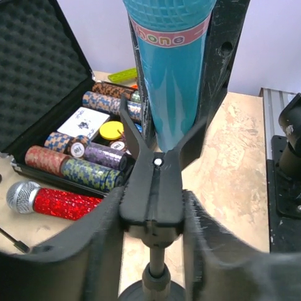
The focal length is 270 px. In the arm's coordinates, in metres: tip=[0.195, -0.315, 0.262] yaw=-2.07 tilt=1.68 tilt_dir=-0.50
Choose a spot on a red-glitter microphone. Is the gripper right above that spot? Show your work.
Red-glitter microphone: pixel (55, 201)
Spot straight below the gripper: (154, 197)
Error right in the image ≈ -0.152 m
Error up in the image ≈ 0.152 m
Image right, in the arm's axes = (cos(yaw), sin(yaw)) = (cos(-2.07), sin(-2.07)) = (-0.479, -0.878)
Image up, in the arm's axes = (-sin(yaw), cos(yaw)) = (0.878, -0.479)
Move = error right × image right + error up × image up = -0.152 × (-0.479, -0.878) + 0.152 × (0.878, -0.479) = (0.206, 0.061) m
Goal = tip + move = (0.195, -0.315) + (0.206, 0.061) = (0.401, -0.254) m
Distance to move = √(0.206² + 0.061²) = 0.215 m
Lined up (within 0.02 m)? 0.215 ≥ 0.02, so no
